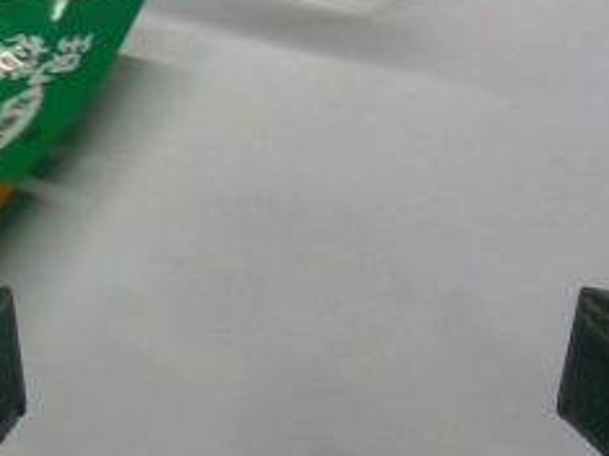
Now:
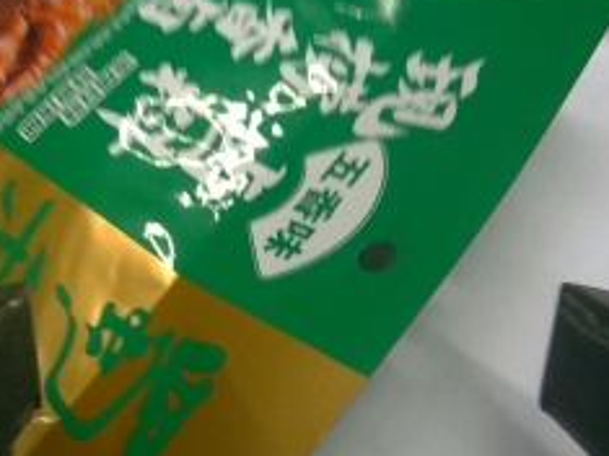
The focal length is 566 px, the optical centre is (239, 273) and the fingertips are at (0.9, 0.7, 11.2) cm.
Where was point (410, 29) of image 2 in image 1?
[61, 25]
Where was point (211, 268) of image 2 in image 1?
out of view
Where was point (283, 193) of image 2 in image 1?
out of view
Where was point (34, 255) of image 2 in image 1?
out of view
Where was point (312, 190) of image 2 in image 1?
[4, 118]
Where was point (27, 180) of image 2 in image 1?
out of view
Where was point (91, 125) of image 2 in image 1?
out of view
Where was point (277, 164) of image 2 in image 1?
out of view
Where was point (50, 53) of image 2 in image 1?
out of view
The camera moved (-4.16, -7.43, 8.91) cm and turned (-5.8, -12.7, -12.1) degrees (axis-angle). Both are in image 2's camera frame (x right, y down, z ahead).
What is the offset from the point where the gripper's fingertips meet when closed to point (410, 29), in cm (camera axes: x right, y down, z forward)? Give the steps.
Same point in image 1: (61, 25)
Lens distortion: small
Without the rotation = (61, 25) rotated by (5.8, 12.7, 12.1) degrees = (247, -56)
Disparity in x = 247 - 410 = -163 px
Pixels from centre = 247 - 239 = 8 px
Depth = (focal length * move right - pixels from centre * move ahead) / disparity = (566 * (-4.16) - 8 * 8.91) / (-163) = (-2354.56 - 71.28) / (-163) = -2425.84 / (-163) = 14.9 cm
Right of the camera = (x - centre x) * depth / focal length = (410 - 239) * 14.9 / 566 = 4.5 cm
Down from the camera = (y - centre y) * depth / focal length = (29 - 273) * 14.9 / 566 = -6.4 cm
Offset = (right, down, depth) - fingertips = (4.5, -6.4, 14.9) - (0.9, 0.7, 11.2) = (3.6, -7.1, 3.7) cm
Between the fingers? no
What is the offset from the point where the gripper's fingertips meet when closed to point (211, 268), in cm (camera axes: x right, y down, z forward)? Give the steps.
Same point in image 1: out of view, so can't triangulate
Estimated depth ~ 12.7 cm
Right of the camera = (x - centre x) * depth / focal length = (211 - 239) * 12.7 / 566 = -0.6 cm
Down from the camera = (y - centre y) * depth / focal length = (268 - 273) * 12.7 / 566 = -0.1 cm
Offset = (right, down, depth) - fingertips = (-0.6, -0.1, 12.7) - (0.9, 0.7, 11.2) = (-1.5, -0.8, 1.5) cm
Between the fingers? no
